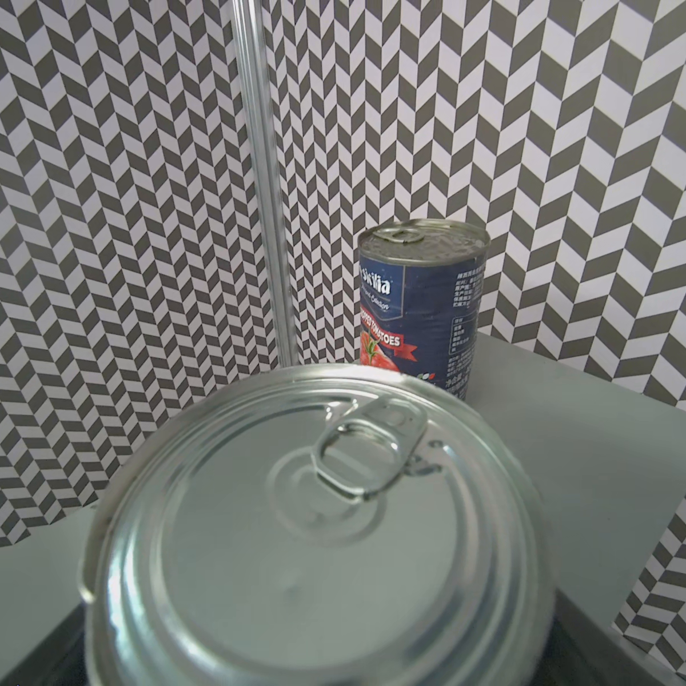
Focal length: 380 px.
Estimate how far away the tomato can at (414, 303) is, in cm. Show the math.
Physical span ~ 6.4 cm
Opposite edges: (360, 296), (477, 313)
Apparent span = sqrt((477 - 360)**2 + (313 - 296)**2) = 118 px
Depth = focal length * physical span / apparent span = 380 * 6.4 / 118 = 20.6 cm
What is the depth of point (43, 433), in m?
0.57
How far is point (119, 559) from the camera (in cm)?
6.8
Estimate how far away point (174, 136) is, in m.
0.55
